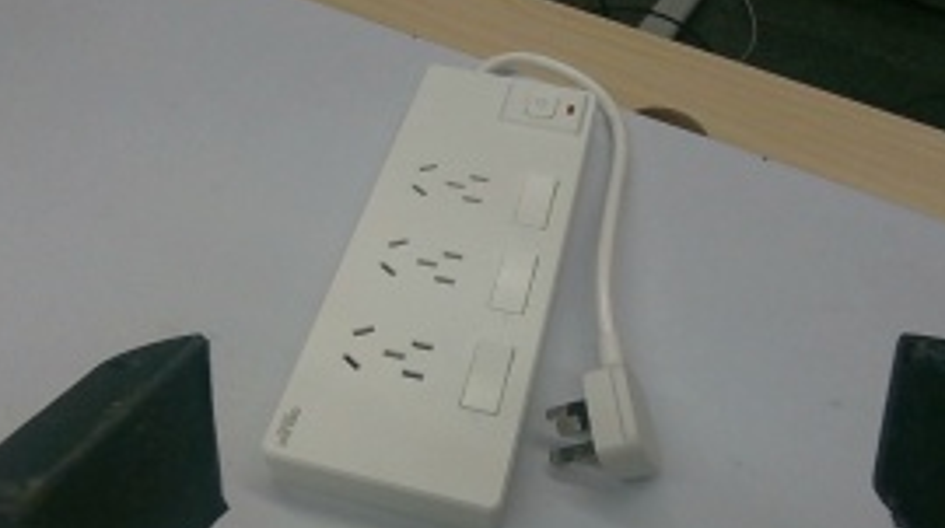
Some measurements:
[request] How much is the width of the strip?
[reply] 8.3 centimeters
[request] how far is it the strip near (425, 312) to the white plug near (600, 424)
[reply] 8.0 centimeters
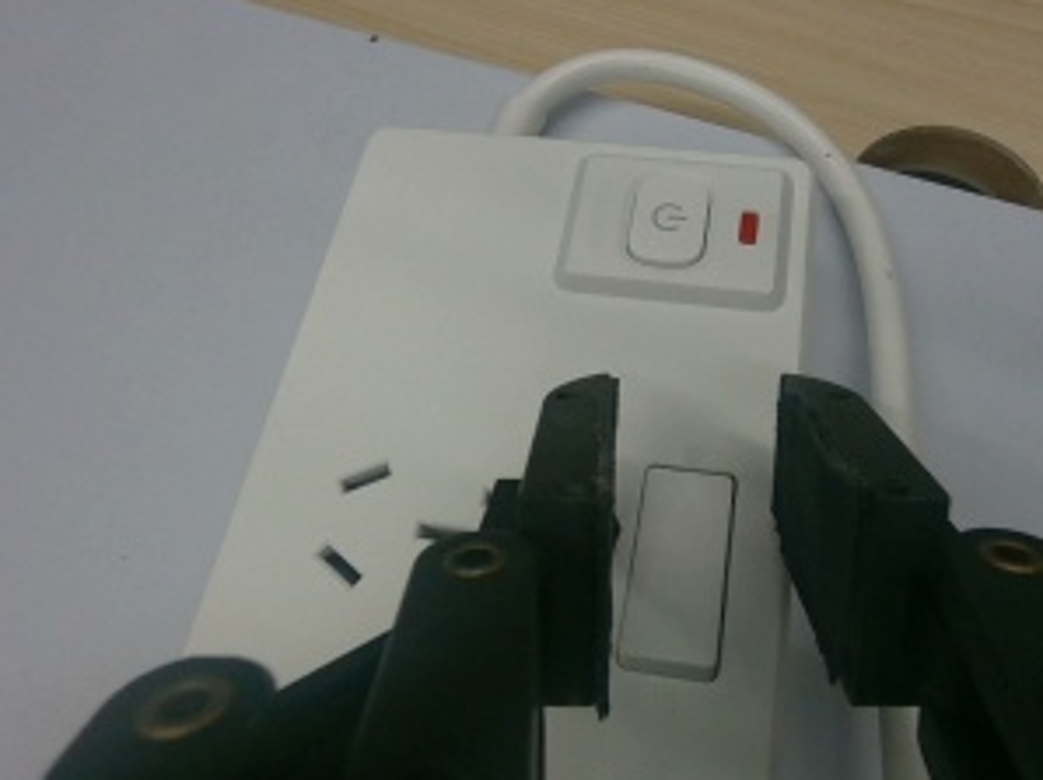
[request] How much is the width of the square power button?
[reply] 1.3 centimeters
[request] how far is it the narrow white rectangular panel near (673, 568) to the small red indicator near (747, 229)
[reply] 5.8 centimeters
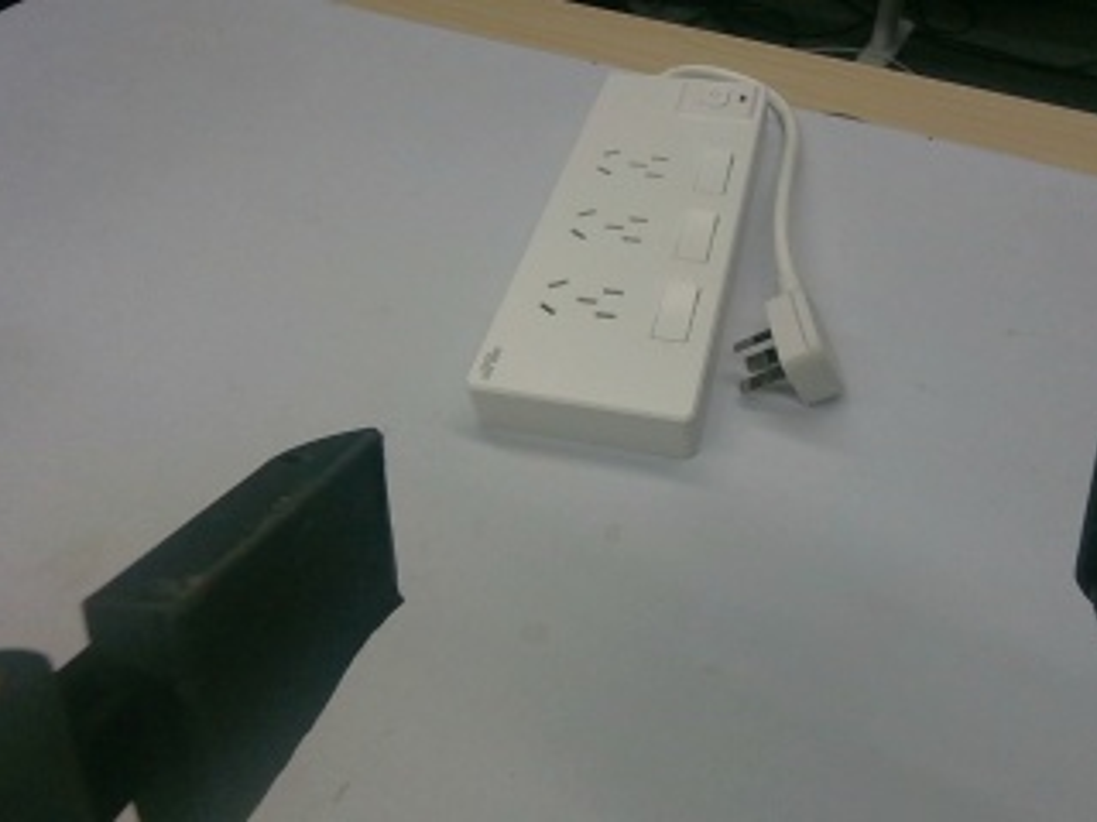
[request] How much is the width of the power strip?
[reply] 8.6 centimeters
